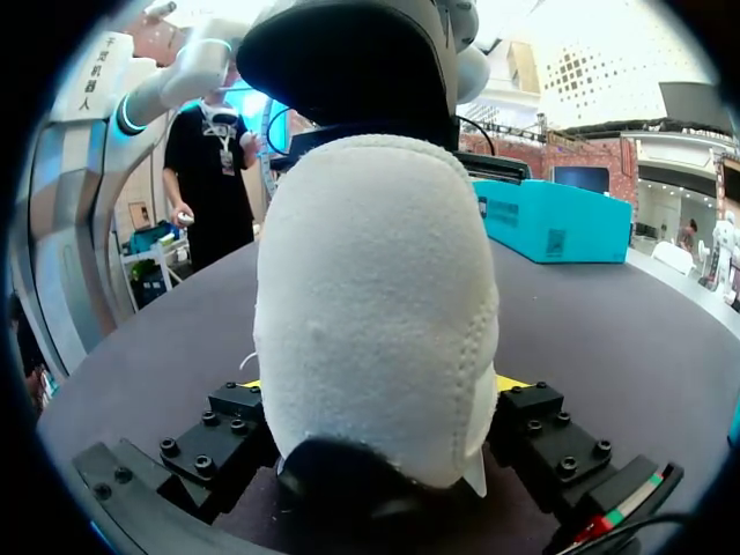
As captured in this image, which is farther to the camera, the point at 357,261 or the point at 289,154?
the point at 289,154

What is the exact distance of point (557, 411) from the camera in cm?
6.1

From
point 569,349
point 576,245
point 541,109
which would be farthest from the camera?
point 541,109

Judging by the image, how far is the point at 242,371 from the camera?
0.148 m

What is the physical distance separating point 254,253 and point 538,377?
1.807ft

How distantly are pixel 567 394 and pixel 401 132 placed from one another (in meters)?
0.177

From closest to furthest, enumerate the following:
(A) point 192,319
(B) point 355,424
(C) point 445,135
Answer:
(B) point 355,424
(C) point 445,135
(A) point 192,319

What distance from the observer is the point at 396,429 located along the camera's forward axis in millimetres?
43

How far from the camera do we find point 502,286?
28.1cm

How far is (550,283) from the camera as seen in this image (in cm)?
27.9

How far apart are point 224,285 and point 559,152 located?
7.202 meters

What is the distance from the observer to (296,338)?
0.152 feet

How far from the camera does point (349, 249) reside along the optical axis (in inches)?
1.77

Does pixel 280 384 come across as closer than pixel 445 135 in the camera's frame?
Yes

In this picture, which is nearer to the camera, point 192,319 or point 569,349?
point 569,349

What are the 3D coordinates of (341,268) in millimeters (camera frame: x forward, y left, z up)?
(45, 9, 3)

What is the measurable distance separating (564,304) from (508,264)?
0.149m

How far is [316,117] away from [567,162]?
715.5 centimetres

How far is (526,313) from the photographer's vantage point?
0.214 m

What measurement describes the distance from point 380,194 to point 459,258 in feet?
0.066

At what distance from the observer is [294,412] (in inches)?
1.79

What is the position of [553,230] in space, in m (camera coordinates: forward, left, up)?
(0.334, -0.279, 0.090)

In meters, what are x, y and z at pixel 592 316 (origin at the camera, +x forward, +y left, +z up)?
(0.192, -0.222, -0.035)
